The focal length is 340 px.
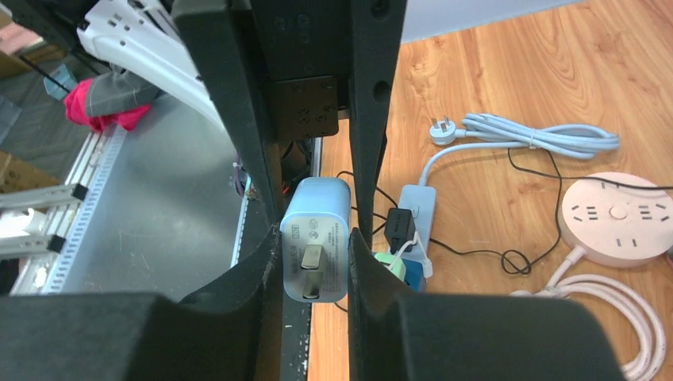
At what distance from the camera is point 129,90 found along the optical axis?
735 millimetres

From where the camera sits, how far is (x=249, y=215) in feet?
1.765

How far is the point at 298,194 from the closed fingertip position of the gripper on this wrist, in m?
0.019

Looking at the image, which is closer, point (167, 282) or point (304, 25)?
point (304, 25)

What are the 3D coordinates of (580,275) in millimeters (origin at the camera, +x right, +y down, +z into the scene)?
(260, 92, 355)

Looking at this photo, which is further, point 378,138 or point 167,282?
point 167,282

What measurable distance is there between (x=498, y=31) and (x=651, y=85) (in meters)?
0.227

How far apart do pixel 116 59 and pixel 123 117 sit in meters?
0.416

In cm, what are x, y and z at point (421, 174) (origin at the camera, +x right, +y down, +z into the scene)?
(12.3, -2.0, 48.1)

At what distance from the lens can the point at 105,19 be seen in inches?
14.60

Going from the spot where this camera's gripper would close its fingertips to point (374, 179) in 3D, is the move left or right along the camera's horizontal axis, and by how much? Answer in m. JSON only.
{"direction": "right", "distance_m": 0.025}

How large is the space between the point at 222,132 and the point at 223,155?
59mm

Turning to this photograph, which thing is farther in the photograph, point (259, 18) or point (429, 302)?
point (259, 18)

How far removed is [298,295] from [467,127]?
41.5 cm

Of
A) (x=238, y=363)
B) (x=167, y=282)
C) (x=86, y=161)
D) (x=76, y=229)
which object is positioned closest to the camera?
(x=238, y=363)

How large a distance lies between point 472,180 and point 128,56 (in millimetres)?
445

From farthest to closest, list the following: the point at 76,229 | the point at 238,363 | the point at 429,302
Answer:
1. the point at 76,229
2. the point at 238,363
3. the point at 429,302

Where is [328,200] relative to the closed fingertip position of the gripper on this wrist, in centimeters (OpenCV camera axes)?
(0.4, -1.5, -0.7)

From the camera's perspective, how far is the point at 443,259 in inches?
16.33

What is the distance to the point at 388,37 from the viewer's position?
0.439ft

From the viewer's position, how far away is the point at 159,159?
2.225 ft

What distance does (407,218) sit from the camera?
372 millimetres

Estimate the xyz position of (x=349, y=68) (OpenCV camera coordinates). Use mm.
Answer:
(7, -55, 156)

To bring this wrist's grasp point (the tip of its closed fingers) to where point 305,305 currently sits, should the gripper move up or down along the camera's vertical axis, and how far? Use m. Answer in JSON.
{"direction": "down", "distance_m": 0.132}

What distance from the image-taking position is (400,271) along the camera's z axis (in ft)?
0.965

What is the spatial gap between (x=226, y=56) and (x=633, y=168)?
0.475m

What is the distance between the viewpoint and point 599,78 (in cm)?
46.6
